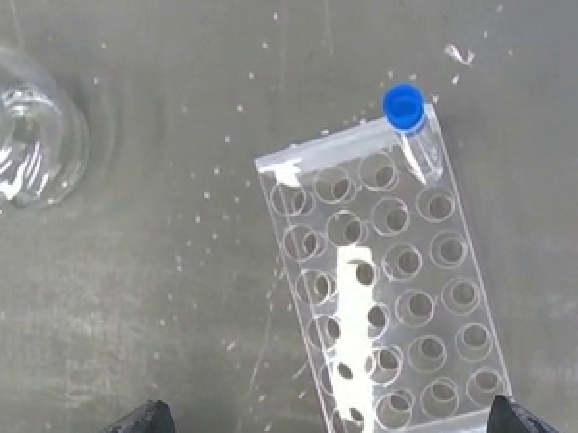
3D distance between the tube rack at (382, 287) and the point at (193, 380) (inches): 3.9
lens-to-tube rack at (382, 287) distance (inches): 13.0
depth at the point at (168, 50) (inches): 14.5
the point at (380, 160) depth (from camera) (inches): 13.1
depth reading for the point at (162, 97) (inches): 14.4
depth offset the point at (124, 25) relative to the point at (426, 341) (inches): 2.0
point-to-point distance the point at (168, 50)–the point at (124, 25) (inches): 1.0
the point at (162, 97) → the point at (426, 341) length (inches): 6.5
